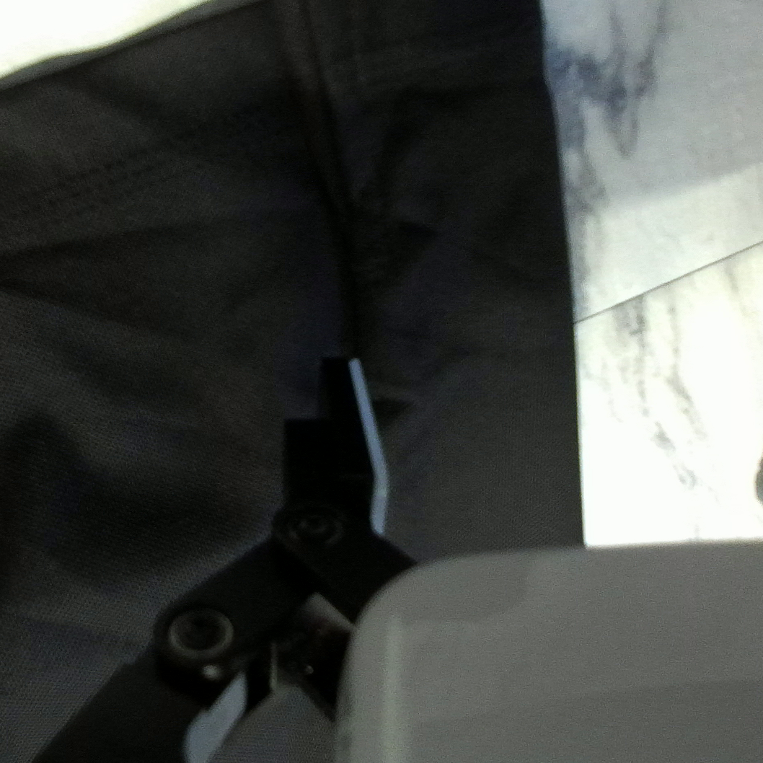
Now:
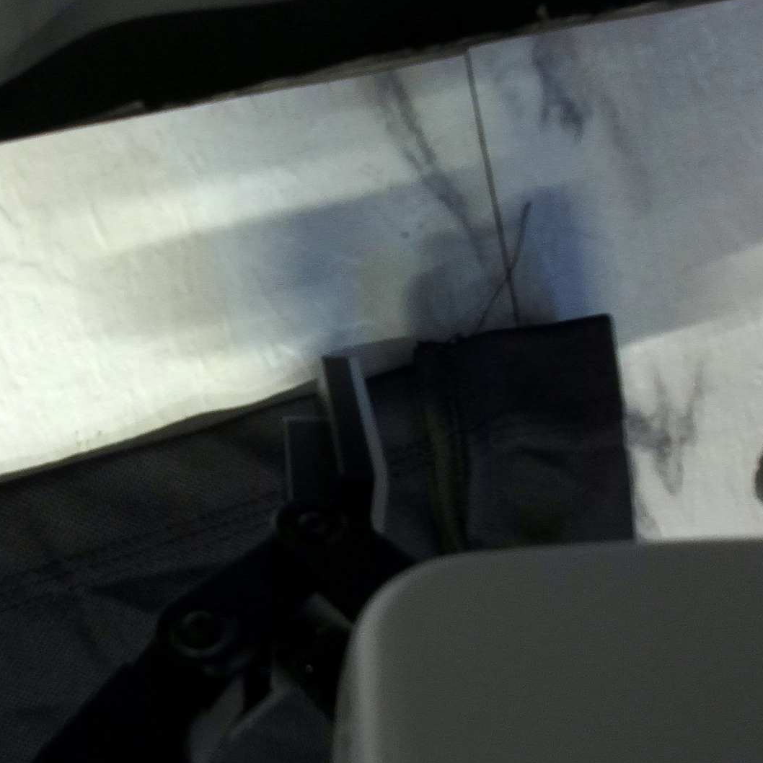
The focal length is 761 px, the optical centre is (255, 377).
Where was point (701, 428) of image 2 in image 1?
[662, 76]
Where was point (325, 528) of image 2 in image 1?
on the gripper
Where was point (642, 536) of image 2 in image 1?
[587, 207]
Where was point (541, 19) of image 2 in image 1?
out of view
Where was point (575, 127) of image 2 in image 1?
out of view
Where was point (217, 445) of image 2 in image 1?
[68, 95]
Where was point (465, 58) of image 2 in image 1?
out of view
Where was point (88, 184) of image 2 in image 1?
out of view
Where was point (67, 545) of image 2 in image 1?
out of view
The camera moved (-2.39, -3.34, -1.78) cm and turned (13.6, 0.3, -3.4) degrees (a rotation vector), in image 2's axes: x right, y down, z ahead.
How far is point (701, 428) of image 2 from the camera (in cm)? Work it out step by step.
Match in image 1: (662, 76)
Lens distortion: small
Corrected for the turn = (662, 76) rotated by (-13.6, -0.3, 3.4) degrees = (645, 293)
Shift in y = 293 - 428 = -135 px
Pixels from centre = 293 - 377 = -84 px
Depth = (focal length * move down - pixels from centre * move ahead) / shift = (761 * (-3.34) - (-84) * (-1.78)) / (-135) = (-2541.74 - 149.52) / (-135) = -2691.26 / (-135) = 19.9 cm
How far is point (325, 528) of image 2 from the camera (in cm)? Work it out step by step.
Match in image 1: it moves with the camera, so can't triangulate
Depth: about 10.2 cm
